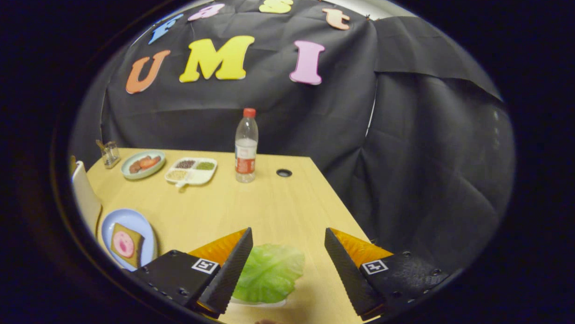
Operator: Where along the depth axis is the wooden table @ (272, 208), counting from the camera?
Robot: 13.6 in.
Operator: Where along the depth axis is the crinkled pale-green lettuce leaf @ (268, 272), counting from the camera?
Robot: 6.6 in.
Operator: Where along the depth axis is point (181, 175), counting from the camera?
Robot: 14.8 in.
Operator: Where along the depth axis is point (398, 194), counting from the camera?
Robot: 21.0 in.
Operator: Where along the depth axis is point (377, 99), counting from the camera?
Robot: 25.8 in.
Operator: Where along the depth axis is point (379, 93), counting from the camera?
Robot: 25.0 in.
